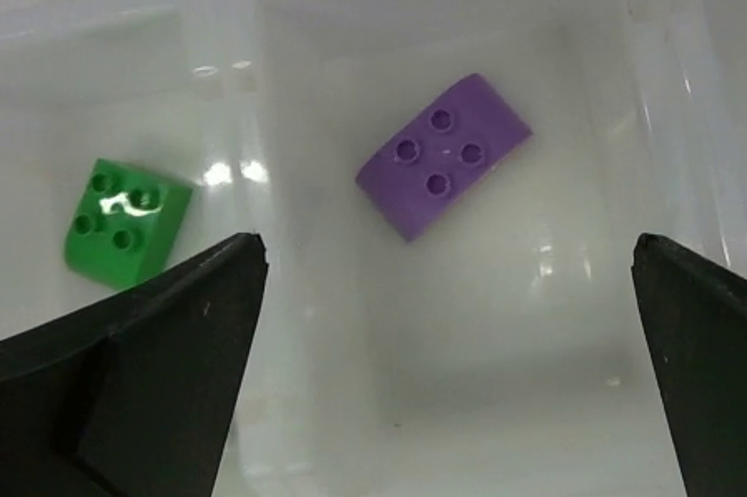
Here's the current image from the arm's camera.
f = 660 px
Were the green brick near 130,208 moved across to the gripper's other side, would it appear right of the gripper in the image? yes
Splitting the image down the middle and listing items per half, on which half's list, left or right, does the green brick near 130,208 appear? left
Suppose the wrist-camera picture is spun 180 degrees. Of the green brick near 130,208 or the purple brick near 468,130, which ends up closer to the image's bottom? the purple brick
